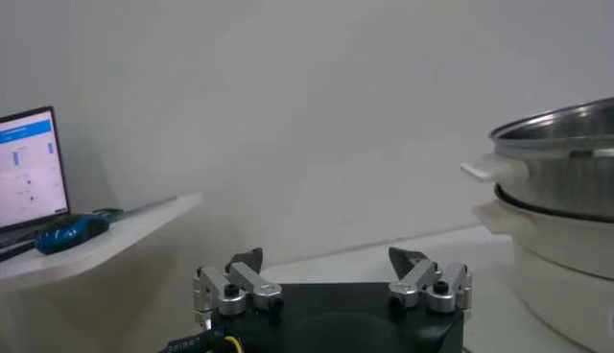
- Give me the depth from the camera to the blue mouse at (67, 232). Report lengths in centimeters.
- About 40.2 cm
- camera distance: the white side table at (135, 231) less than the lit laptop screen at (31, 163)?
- Yes
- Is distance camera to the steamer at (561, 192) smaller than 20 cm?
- No
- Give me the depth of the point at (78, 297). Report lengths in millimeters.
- About 815 mm
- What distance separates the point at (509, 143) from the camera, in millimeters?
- About 327 mm
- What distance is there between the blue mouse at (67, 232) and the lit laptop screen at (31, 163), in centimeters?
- About 44.2 cm
